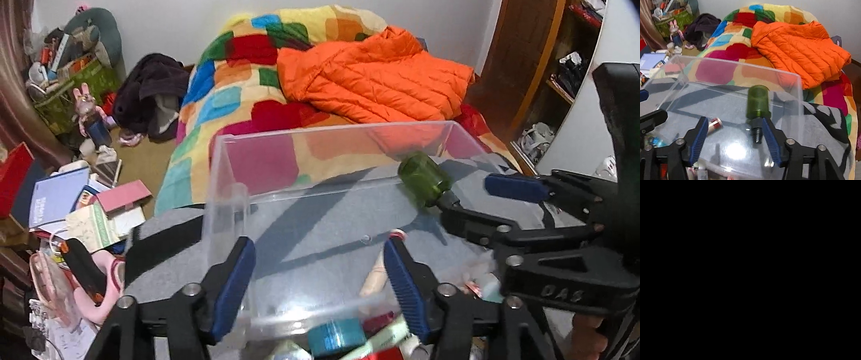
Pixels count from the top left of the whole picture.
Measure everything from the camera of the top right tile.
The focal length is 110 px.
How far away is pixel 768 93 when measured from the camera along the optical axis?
0.20 meters

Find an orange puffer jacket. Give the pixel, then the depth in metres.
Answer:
(797,47), 0.405 metres

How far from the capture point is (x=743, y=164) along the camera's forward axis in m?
0.15

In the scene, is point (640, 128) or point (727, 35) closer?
point (640, 128)

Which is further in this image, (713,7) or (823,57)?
(713,7)

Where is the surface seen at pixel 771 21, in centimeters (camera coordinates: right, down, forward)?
(15.5, -45.0, 64.8)

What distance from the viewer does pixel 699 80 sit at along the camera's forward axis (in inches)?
9.57

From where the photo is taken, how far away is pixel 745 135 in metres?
0.18

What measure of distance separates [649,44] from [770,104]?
1945mm

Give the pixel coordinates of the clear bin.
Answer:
(791, 87)

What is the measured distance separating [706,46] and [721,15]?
3.788ft

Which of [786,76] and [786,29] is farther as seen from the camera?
[786,29]

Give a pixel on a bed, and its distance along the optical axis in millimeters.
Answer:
(736, 47), 483 millimeters

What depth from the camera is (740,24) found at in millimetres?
628

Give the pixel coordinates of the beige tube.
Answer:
(714,126)

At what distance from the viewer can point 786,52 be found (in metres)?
0.42

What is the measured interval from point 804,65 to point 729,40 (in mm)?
387

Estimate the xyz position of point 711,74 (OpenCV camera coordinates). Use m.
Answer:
(-0.079, -0.032, 0.222)

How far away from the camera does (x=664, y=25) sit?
1.13 metres

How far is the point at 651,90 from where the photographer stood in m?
0.15
